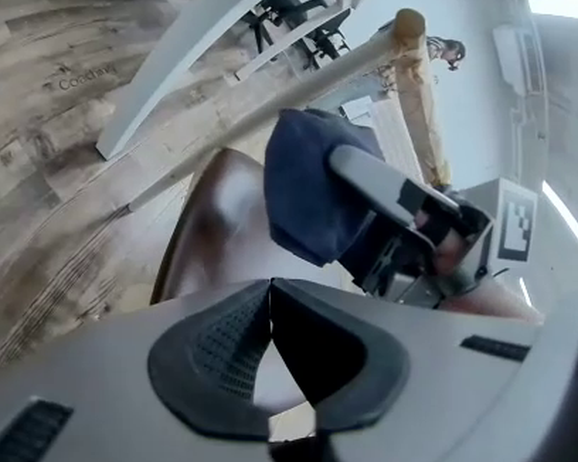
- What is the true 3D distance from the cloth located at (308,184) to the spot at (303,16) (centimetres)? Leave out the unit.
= 151.8
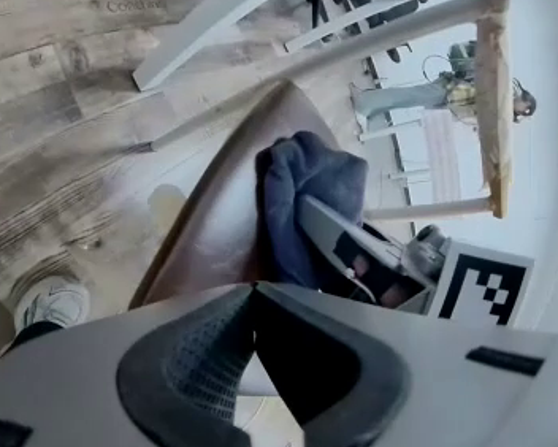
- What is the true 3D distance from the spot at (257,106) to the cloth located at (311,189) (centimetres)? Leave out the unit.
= 10.2
